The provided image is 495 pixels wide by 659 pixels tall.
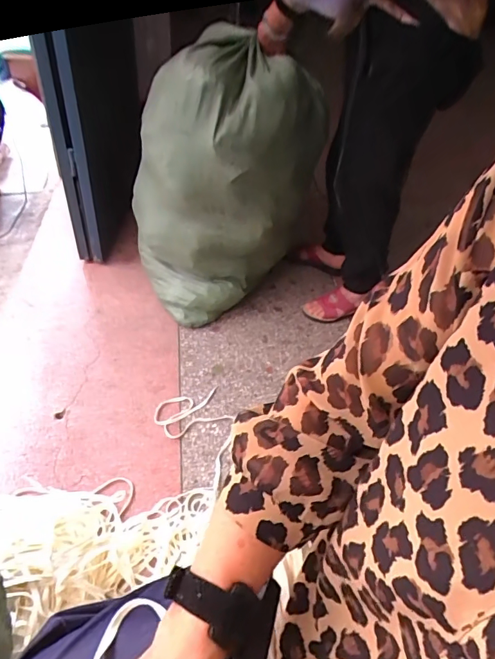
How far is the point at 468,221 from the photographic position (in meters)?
0.227

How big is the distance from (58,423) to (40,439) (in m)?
0.054

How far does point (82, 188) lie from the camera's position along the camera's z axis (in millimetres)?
1371

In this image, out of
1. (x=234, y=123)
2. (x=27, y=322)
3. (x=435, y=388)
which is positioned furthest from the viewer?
(x=27, y=322)

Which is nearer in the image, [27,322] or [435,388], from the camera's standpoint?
[435,388]

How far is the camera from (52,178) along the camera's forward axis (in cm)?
199.5

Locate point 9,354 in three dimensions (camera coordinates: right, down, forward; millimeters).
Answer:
(-656, 70, 1208)

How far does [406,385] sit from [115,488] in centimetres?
81.3

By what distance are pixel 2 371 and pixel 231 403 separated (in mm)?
616

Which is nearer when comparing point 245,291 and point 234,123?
point 234,123

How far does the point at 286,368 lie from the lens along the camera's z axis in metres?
1.254

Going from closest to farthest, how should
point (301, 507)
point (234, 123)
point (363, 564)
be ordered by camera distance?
1. point (363, 564)
2. point (301, 507)
3. point (234, 123)

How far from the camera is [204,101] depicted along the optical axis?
3.251ft

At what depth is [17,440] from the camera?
1003mm

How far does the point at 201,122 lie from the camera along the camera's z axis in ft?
3.332

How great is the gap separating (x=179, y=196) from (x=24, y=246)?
2.739ft

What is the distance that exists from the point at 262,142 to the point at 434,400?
910 mm

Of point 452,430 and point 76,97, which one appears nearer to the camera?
point 452,430

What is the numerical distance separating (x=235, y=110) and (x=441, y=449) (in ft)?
3.100

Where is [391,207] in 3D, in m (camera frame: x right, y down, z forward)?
(0.420, -0.356, 1.276)

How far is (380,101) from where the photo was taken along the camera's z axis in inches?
40.16

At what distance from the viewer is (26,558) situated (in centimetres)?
72.5

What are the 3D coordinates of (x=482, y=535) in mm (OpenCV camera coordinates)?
(100, 88, 187)
